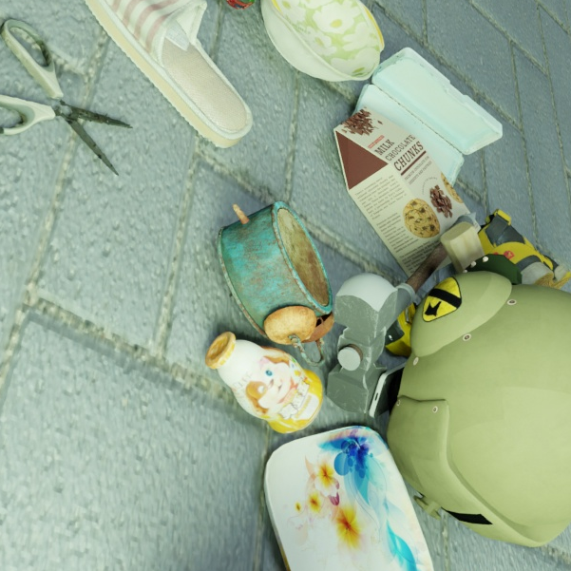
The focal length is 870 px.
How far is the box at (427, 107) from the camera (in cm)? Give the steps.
Edge pixels: (380, 63), (488, 145)
Real size ≈ 17.8 cm
Size in the image = √((488 − 380)² + (145 − 63)²) = 136 px
Depth = focal length × real size ÷ size in the image = 870 × 17.8 ÷ 136 = 113.9 cm
